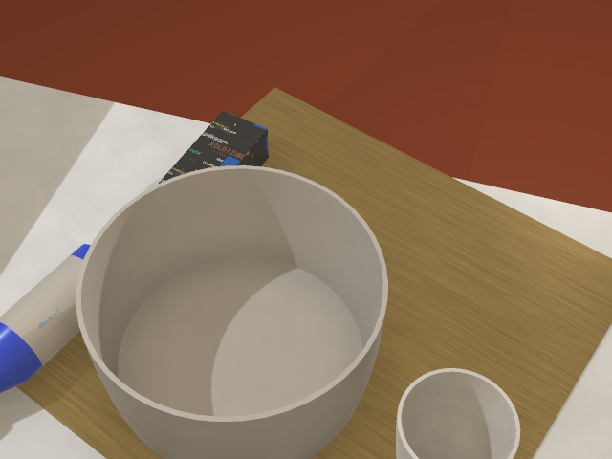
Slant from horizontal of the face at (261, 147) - 90°
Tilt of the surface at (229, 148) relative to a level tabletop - 0°
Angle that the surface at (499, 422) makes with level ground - 85°
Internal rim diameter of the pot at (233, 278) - 212 millimetres
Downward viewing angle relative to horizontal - 51°
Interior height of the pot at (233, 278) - 107 millimetres
